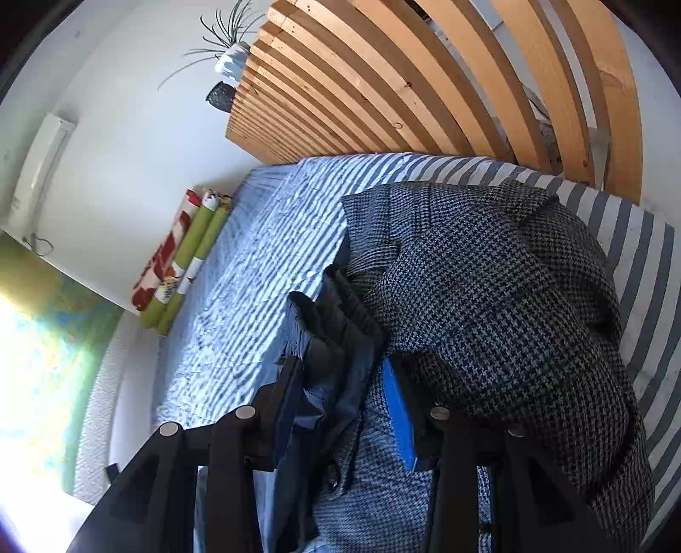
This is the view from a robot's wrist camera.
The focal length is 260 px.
Tell me the distance between pixel x=318, y=441 and pixel x=400, y=423. Report lengths in cm. Roughly is fine.
8 centimetres

please estimate depth for pixel x=400, y=423
Report lengths in cm. Roughly is fine.
8 centimetres

Please tell me the depth of pixel x=272, y=220 as seen from the camera. Report lengths in cm. Roughly is fine.
57 centimetres

Please tell me whether pixel x=328, y=81 or pixel x=315, y=207 is farther from the camera.
pixel x=315, y=207

From this vantage point, how far off is pixel x=318, y=441? Report lengths in cm. Roughly is fine.
14 centimetres

Which is closest to the camera between pixel x=352, y=373 and pixel x=253, y=101?
pixel x=352, y=373

